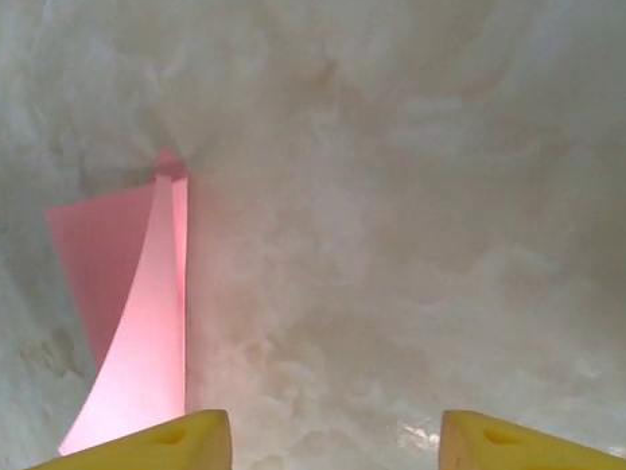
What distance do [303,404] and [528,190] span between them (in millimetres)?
98

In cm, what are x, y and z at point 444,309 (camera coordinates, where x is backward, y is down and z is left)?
(-12.9, 1.8, -3.2)

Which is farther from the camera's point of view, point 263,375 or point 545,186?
point 263,375

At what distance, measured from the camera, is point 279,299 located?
0.17m

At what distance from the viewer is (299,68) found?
14.4 cm

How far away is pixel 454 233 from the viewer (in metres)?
0.12

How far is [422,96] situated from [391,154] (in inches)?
0.63

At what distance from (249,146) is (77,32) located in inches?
4.07

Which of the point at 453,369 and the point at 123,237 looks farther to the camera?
the point at 123,237

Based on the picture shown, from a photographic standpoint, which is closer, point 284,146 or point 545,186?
point 545,186

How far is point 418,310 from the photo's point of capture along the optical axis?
0.13m

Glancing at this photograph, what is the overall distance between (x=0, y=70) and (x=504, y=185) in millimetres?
253

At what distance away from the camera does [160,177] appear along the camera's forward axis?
0.19 meters

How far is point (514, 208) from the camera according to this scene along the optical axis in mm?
113

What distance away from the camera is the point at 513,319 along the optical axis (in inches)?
4.64

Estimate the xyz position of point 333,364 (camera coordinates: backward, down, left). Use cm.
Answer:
(-15.6, 3.8, -0.6)

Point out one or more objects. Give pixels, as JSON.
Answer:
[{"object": "paper", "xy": [132, 299]}]

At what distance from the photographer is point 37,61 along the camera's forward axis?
0.778 ft
